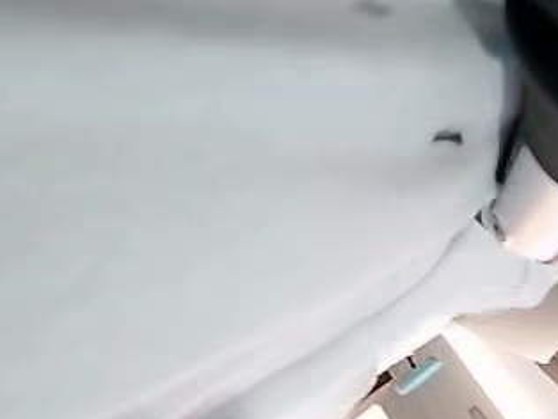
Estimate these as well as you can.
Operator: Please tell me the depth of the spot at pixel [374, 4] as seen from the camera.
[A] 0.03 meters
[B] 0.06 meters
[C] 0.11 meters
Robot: C
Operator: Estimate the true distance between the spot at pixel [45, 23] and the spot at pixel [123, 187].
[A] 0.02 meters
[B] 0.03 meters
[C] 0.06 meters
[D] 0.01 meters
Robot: B
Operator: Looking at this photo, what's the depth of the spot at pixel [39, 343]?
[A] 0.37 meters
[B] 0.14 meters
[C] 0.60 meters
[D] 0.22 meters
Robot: B
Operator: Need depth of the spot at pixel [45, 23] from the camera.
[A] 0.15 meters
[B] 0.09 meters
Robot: B
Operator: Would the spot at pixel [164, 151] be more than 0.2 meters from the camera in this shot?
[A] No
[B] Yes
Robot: A
